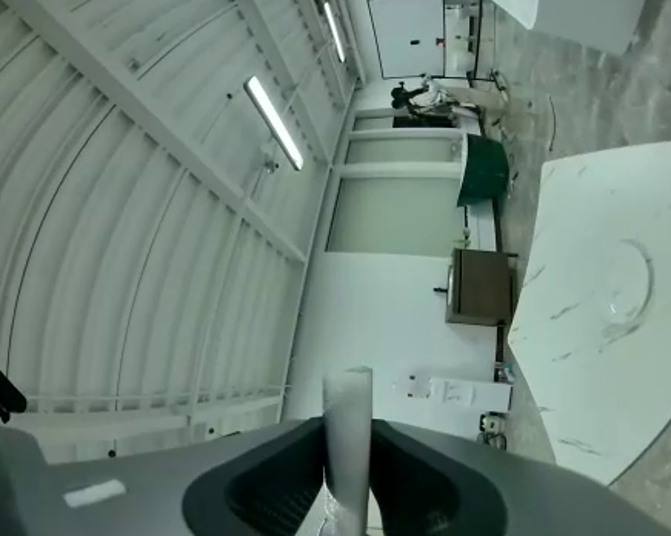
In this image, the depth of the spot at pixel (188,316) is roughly 1.864 m.
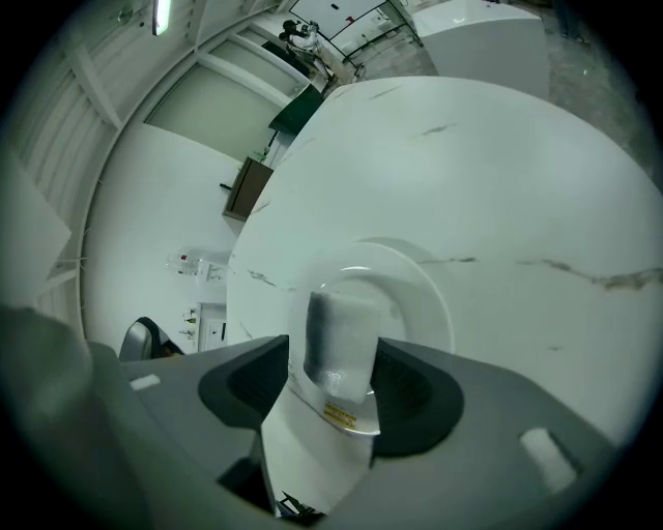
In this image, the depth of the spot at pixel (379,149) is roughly 0.152 m.
